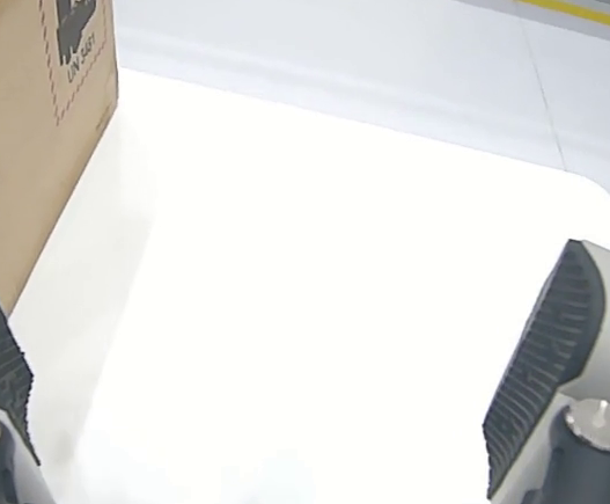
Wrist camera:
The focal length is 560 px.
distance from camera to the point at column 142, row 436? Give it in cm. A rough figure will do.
29 centimetres

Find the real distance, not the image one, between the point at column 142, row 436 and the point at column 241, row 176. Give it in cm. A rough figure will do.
19 centimetres

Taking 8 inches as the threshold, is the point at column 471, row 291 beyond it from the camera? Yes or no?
yes

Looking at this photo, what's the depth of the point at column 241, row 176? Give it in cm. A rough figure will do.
41 centimetres

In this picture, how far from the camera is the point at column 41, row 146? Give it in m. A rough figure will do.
0.30 metres

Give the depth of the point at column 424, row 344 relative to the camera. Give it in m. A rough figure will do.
0.36 metres

